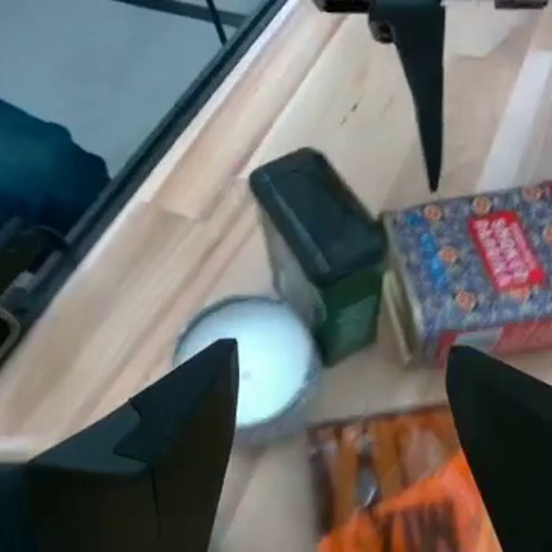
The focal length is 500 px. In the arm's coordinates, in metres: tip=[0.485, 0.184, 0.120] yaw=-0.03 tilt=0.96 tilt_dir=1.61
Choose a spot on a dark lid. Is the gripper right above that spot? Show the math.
Dark lid: at (325, 224)
Where the gripper would land: (351, 466)
Offset right in the picture ≈ -0.004 m
Offset up in the picture ≈ 0.067 m
Picture right, in the arm's axes = (cos(yaw), sin(yaw)) = (cos(-0.03), sin(-0.03)) = (1.000, -0.030)
Picture up, in the arm's axes = (-sin(yaw), cos(yaw)) = (0.030, 1.000)
Move = offset right * picture right + offset up * picture up = -0.004 * (1.000, -0.030) + 0.067 * (0.030, 1.000) = (-0.002, 0.067) m
Goal = tip + move = (0.485, 0.184) + (-0.002, 0.067) = (0.483, 0.251) m
Distance to move = sqrt((-0.002)^2 + 0.067^2) = 0.067 m
Lined up (within 0.02 m)? 0.067 >= 0.02, so no
